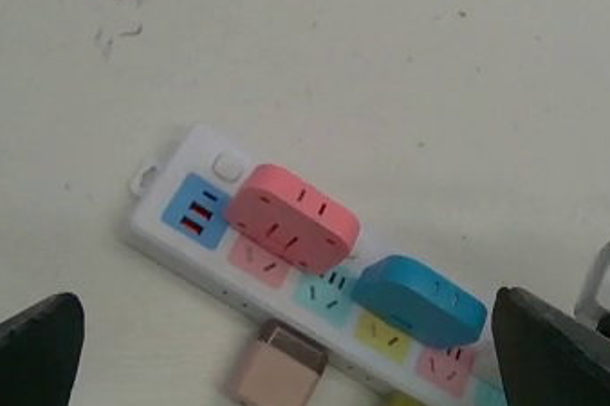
### Sweeping across the image from its left edge, which of the pink plug seen at 277,210 or the blue rectangular plug seen at 397,287 would the gripper draw level with first?
the pink plug

### Suppose a straight sweep across the picture passes the blue rectangular plug seen at 397,287 and then the pink plug seen at 277,210. Does it end on the left or right side?
left

### Discarding the one that sits higher in the picture, which of the blue rectangular plug seen at 397,287 or the pink plug seen at 277,210 is kept?
the blue rectangular plug

